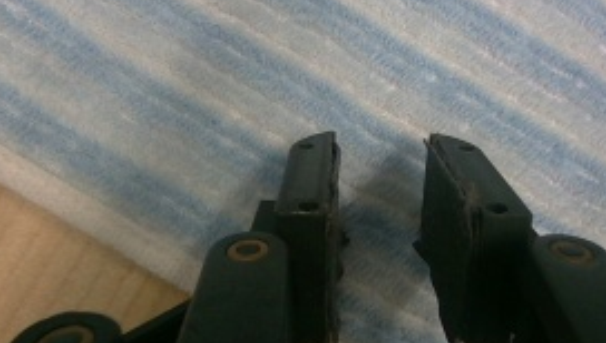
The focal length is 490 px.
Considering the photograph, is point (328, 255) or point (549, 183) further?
point (549, 183)

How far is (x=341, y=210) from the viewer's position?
123 millimetres

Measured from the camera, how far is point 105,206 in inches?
5.12

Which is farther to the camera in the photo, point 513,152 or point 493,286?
point 513,152

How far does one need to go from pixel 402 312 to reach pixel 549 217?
0.161ft

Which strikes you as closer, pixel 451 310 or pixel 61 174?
pixel 451 310

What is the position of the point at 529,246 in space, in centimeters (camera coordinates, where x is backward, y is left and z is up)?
(-7.3, -3.5, -1.2)

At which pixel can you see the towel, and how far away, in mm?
(533, 27), 132 mm

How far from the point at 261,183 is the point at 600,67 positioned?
101 millimetres

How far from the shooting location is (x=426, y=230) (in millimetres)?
100

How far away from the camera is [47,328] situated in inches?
2.55

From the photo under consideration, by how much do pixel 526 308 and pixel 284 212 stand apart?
0.041 meters

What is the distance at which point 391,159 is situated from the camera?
0.413 feet

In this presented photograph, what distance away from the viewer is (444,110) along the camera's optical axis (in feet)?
0.433

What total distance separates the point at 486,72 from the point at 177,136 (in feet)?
0.285

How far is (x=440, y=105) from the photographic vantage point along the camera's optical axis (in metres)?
0.132

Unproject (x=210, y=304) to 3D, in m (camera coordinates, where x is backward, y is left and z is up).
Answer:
(-0.065, 0.012, -0.017)

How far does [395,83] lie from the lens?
0.434 feet
